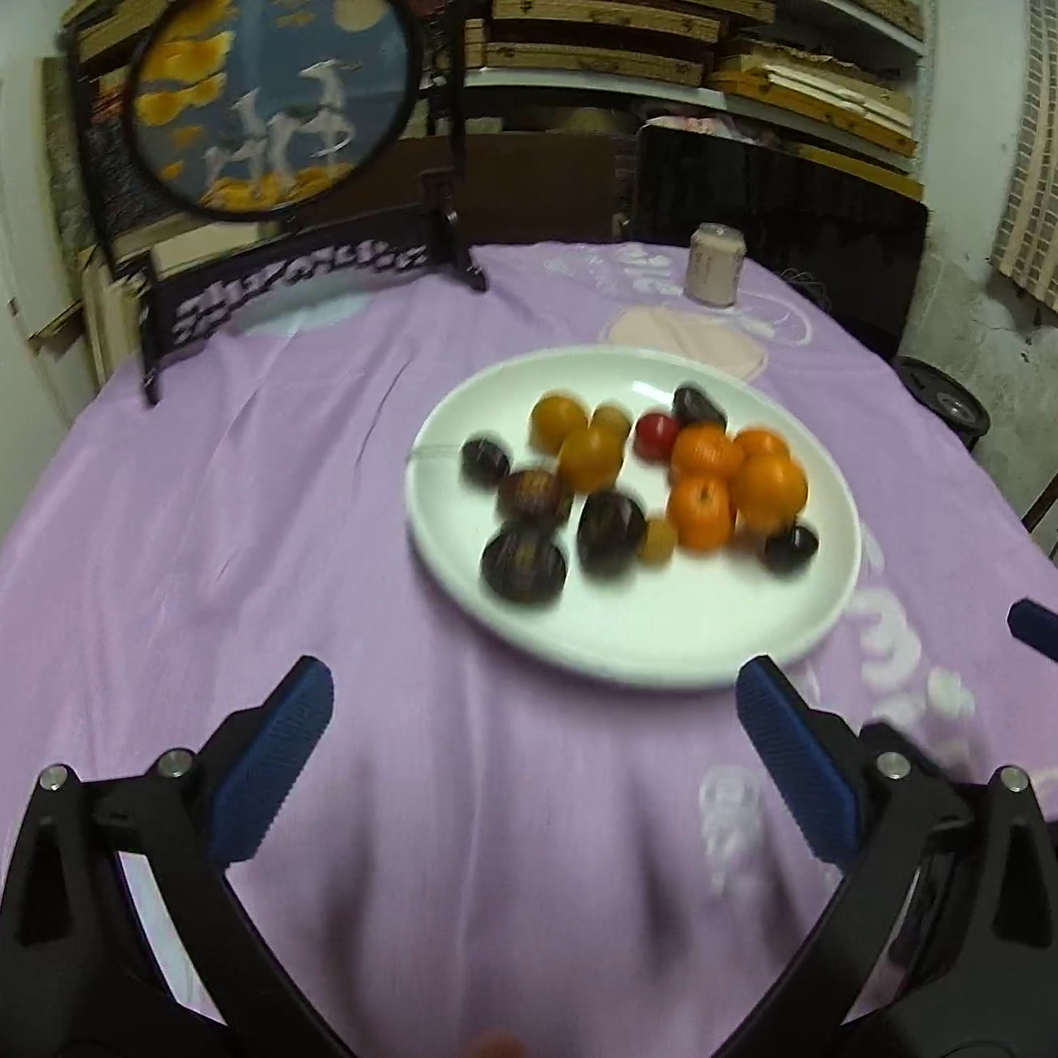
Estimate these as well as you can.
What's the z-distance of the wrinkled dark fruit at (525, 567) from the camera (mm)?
221

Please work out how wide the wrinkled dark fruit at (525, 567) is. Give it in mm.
39

